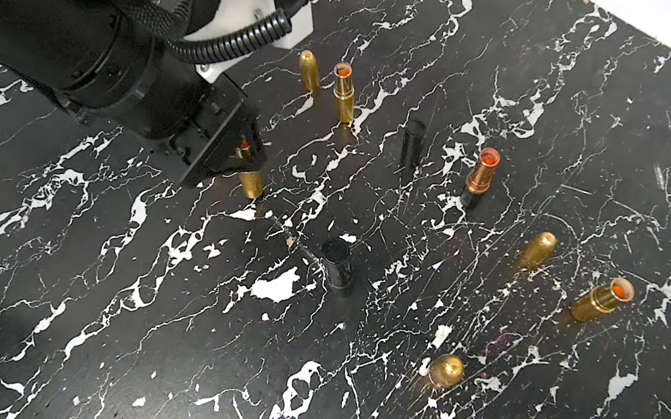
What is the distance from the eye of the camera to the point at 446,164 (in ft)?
1.243

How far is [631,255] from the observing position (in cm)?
32.5

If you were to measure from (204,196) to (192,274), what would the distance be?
0.072m

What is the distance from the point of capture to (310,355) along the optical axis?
313 millimetres

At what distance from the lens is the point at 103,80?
0.190 m

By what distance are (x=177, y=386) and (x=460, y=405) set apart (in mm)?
223

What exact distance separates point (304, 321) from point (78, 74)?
21.8 centimetres

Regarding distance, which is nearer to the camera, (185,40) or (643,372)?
(185,40)

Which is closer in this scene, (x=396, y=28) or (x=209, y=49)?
(x=209, y=49)

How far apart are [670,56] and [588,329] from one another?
32.4 centimetres

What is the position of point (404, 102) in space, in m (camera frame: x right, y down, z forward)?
(0.075, -0.105, 0.416)

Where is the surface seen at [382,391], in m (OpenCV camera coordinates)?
(0.037, 0.134, 0.296)

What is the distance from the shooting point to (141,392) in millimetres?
312

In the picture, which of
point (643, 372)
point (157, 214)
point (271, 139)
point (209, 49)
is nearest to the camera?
point (209, 49)

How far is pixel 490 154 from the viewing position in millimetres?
306

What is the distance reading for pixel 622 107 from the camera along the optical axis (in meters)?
0.392

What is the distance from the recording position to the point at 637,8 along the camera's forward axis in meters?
0.450
